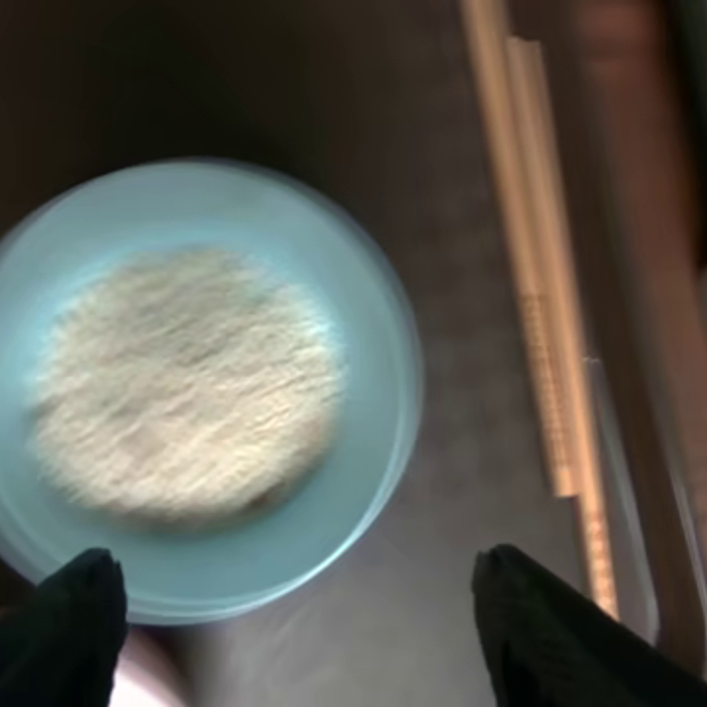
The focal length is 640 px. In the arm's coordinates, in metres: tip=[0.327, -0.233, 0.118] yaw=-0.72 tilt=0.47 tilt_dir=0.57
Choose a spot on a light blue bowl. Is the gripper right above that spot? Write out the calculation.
Light blue bowl: pixel (173, 205)
Going straight down, the gripper lands at: (242, 459)
Offset right in the picture: about -0.022 m
Offset up in the picture: about 0.077 m
Picture right, in the arm's axes = (cos(yaw), sin(yaw)) = (cos(-0.72), sin(-0.72)) = (0.752, -0.659)
Picture up, in the arm's axes = (-sin(yaw), cos(yaw)) = (0.659, 0.752)
Move = offset right * picture right + offset up * picture up = -0.022 * (0.752, -0.659) + 0.077 * (0.659, 0.752) = (0.034, 0.072) m
Target = tip + move = (0.327, -0.233) + (0.034, 0.072) = (0.361, -0.161) m
Length of the move = sqrt(0.034^2 + 0.072^2) = 0.080 m
Lined up (within 0.02 m)? 0.080 >= 0.02, so no
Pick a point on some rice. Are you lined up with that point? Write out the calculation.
Rice: pixel (191, 389)
Going straight down, the gripper lands at: (242, 459)
Offset right in the picture: about -0.016 m
Offset up in the picture: about 0.022 m
Picture right, in the arm's axes = (cos(yaw), sin(yaw)) = (cos(-0.72), sin(-0.72)) = (0.752, -0.659)
Picture up, in the arm's axes = (-sin(yaw), cos(yaw)) = (0.659, 0.752)
Move = offset right * picture right + offset up * picture up = -0.016 * (0.752, -0.659) + 0.022 * (0.659, 0.752) = (0.002, 0.027) m
Target = tip + move = (0.327, -0.233) + (0.002, 0.027) = (0.329, -0.206) m
Length of the move = sqrt(0.002^2 + 0.027^2) = 0.027 m
Lined up (within 0.02 m)? 0.027 >= 0.02, so no
